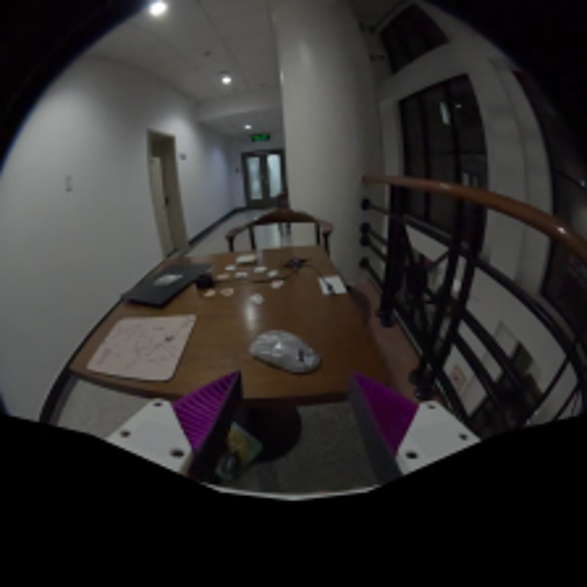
the grey computer mouse vs the long wooden table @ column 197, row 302 farther: long wooden table
the grey computer mouse grip opening (inches): 2.5
distance the grey computer mouse @ column 284, row 349 to the long wooden table (inches): 13.1
